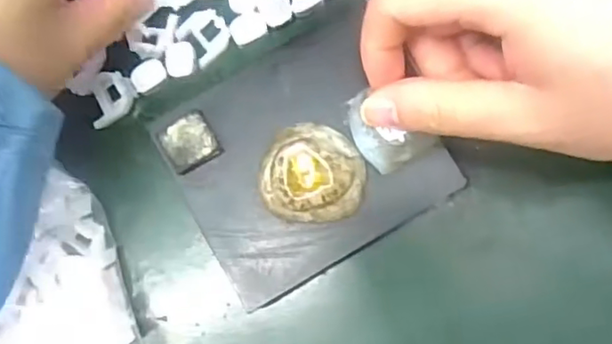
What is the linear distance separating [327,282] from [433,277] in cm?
4.7

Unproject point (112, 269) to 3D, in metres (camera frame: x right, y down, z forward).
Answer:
(-0.086, 0.044, 0.271)

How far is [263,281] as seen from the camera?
247mm

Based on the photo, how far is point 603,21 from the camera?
0.179m

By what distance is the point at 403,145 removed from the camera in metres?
0.242

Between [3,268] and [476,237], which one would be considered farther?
[476,237]

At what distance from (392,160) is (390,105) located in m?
0.026

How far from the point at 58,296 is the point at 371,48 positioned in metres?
0.165

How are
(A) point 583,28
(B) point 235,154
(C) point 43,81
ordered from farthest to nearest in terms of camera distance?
(B) point 235,154 > (C) point 43,81 > (A) point 583,28

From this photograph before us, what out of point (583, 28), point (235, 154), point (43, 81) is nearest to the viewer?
point (583, 28)

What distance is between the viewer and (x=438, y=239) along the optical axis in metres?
0.266

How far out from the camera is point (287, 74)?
0.255m

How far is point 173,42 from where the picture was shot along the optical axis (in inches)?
11.08

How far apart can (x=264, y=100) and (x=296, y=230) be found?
56mm

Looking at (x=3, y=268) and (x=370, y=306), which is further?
(x=370, y=306)

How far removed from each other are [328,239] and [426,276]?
52 mm

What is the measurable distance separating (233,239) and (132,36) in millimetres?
107

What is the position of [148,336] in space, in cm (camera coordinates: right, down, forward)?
(-7.3, 7.6, 27.9)

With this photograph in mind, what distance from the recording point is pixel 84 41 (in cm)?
22.8

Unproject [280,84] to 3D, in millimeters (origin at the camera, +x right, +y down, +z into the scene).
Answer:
(-11, -37, 255)

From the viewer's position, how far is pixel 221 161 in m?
0.252

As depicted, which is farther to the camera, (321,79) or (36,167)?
(321,79)

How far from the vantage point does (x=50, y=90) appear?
0.211 m
